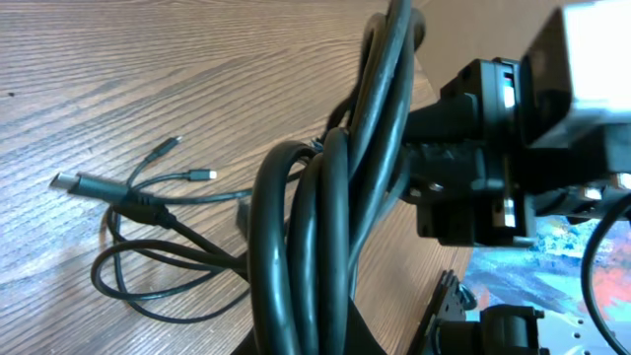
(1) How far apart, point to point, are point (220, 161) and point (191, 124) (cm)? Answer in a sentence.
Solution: The distance from point (220, 161) to point (191, 124) is 4.9cm.
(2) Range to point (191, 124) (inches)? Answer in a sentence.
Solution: Seen from the camera, point (191, 124) lies at a depth of 13.7in.
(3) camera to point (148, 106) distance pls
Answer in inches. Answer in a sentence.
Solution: The z-distance from the camera to point (148, 106) is 12.7in.
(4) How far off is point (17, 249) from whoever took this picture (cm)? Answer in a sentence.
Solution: From the viewpoint of this photo, point (17, 249) is 22.5cm away.
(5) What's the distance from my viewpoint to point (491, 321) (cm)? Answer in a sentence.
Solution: Point (491, 321) appears at a camera distance of 41.5cm.
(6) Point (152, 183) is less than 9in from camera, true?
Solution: No
